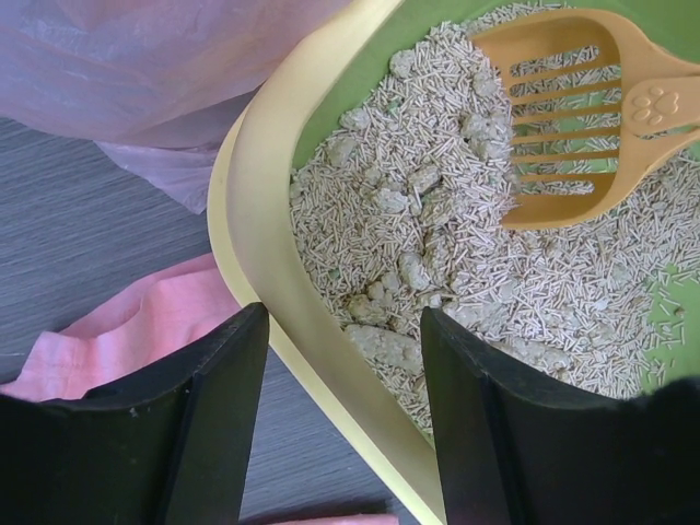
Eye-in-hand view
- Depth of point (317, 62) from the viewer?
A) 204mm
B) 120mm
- B)
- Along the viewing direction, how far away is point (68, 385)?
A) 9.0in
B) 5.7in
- A)
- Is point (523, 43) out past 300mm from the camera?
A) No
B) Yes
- A)
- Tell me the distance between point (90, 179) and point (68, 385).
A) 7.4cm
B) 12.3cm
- B)
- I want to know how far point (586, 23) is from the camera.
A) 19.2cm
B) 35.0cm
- A)
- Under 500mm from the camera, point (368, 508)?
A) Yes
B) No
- A)
